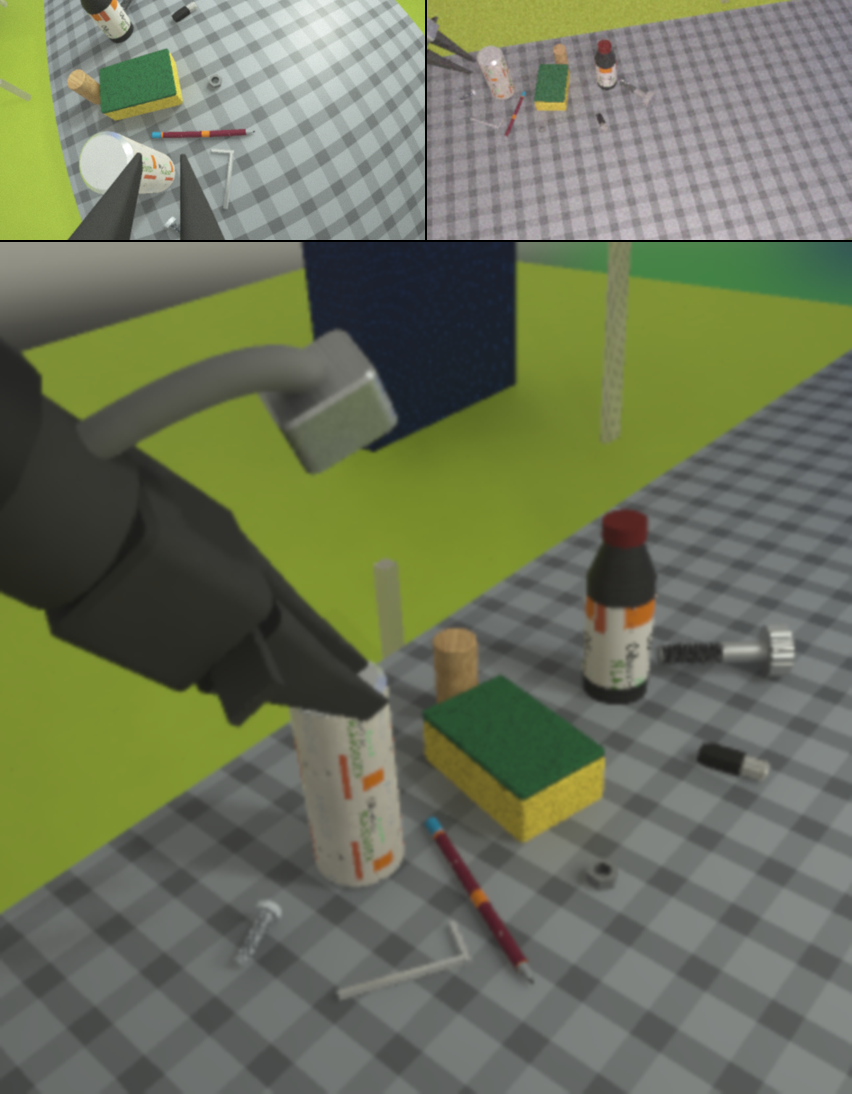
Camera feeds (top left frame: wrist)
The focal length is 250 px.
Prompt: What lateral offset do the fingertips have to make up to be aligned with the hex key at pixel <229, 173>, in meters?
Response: Best guess: 0.07 m to the right.

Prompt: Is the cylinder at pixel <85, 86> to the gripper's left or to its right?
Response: That's left.

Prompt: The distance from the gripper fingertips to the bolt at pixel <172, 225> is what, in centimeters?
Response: Distance is 17 cm.

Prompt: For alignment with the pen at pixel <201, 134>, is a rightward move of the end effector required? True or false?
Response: True

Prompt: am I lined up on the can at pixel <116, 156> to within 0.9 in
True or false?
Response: False

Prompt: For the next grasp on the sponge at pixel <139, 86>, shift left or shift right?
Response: Easy: left.

